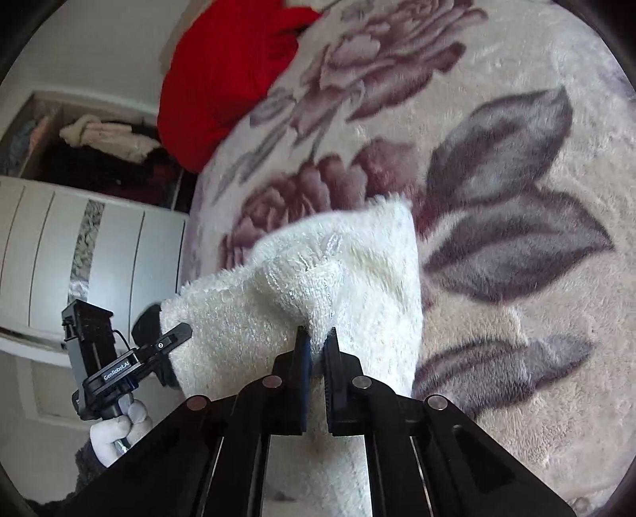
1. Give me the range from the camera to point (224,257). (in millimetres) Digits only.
650
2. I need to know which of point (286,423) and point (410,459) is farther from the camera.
point (286,423)
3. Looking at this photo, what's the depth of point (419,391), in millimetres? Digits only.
209
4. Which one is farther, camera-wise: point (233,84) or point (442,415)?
point (233,84)
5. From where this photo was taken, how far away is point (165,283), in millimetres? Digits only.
1121
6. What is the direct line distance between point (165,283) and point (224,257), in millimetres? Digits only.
769
